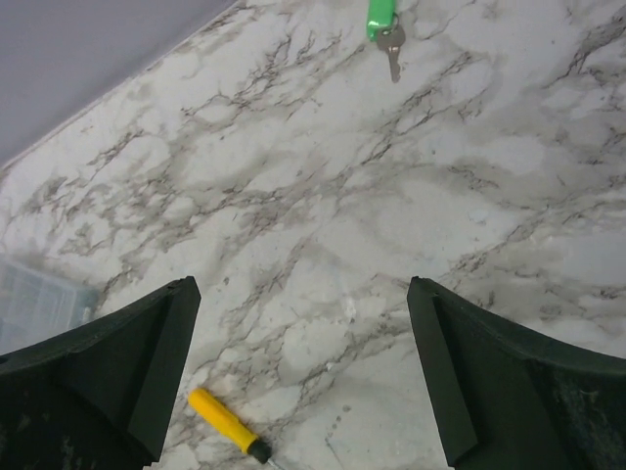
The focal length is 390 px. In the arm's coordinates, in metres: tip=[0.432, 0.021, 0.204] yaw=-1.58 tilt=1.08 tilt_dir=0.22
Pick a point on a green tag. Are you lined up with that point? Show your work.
Green tag: pixel (375, 20)
Where the gripper would land, going straight down: (401, 293)
Error right in the image ≈ -0.006 m
Error up in the image ≈ 0.245 m
Image right, in the arm's axes = (cos(yaw), sin(yaw)) = (cos(-1.58), sin(-1.58)) = (-0.009, -1.000)
Image up, in the arm's axes = (-sin(yaw), cos(yaw)) = (1.000, -0.009)
Move = error right × image right + error up × image up = -0.006 × (-0.009, -1.000) + 0.245 × (1.000, -0.009) = (0.245, 0.004) m
Goal = tip + move = (0.432, 0.021) + (0.245, 0.004) = (0.677, 0.025) m
Length of the move = √(0.245² + 0.004²) = 0.245 m
Lined up (within 0.02 m)? 0.245 ≥ 0.02, so no
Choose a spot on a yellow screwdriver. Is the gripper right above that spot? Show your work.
Yellow screwdriver: pixel (202, 401)
Where the gripper would land, going straight down: (401, 293)
Error right in the image ≈ -0.193 m
Error up in the image ≈ -0.099 m
Image right, in the arm's axes = (cos(yaw), sin(yaw)) = (cos(-1.58), sin(-1.58)) = (-0.009, -1.000)
Image up, in the arm's axes = (-sin(yaw), cos(yaw)) = (1.000, -0.009)
Move = error right × image right + error up × image up = -0.193 × (-0.009, -1.000) + (-0.099) × (1.000, -0.009) = (-0.097, 0.194) m
Goal = tip + move = (0.432, 0.021) + (-0.097, 0.194) = (0.335, 0.215) m
Length of the move = √((-0.097)² + 0.194²) = 0.217 m
Lined up (within 0.02 m)? 0.217 ≥ 0.02, so no
